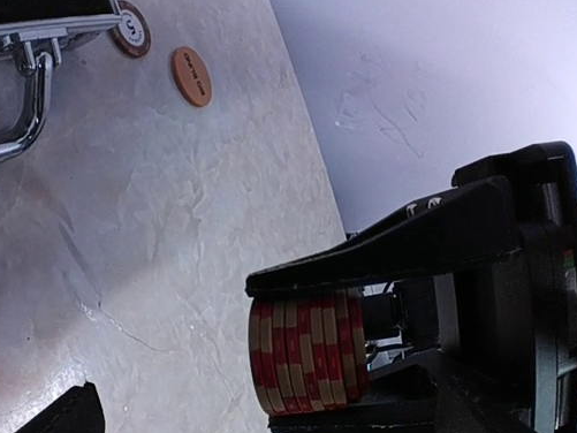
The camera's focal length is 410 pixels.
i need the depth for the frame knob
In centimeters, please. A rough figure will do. No frame knob in view, so I can't say.
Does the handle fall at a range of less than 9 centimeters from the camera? nope
